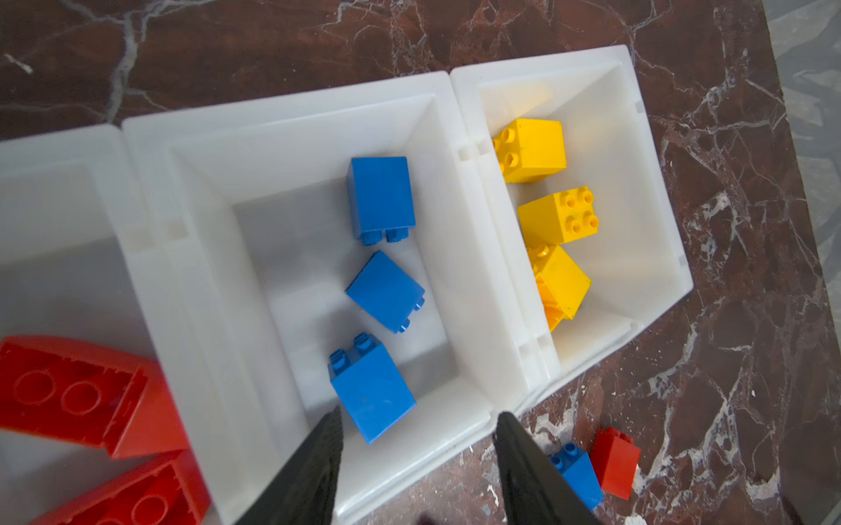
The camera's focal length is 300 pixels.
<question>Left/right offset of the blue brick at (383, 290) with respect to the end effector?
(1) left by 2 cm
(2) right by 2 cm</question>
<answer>1</answer>
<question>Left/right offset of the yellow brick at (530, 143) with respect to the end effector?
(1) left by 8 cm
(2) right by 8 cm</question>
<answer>2</answer>
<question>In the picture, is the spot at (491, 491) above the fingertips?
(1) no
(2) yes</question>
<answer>1</answer>
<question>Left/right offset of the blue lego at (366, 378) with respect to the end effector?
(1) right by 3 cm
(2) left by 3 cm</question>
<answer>2</answer>
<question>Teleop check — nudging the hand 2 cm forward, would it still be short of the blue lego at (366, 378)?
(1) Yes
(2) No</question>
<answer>1</answer>
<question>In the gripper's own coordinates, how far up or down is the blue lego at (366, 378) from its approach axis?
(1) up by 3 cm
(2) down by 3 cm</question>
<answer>2</answer>
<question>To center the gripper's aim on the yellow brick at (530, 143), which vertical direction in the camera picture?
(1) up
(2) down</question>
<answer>1</answer>
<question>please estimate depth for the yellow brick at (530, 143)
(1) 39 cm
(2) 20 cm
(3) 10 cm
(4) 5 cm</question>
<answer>2</answer>
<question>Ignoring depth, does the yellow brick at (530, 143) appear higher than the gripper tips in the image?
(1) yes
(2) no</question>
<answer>1</answer>
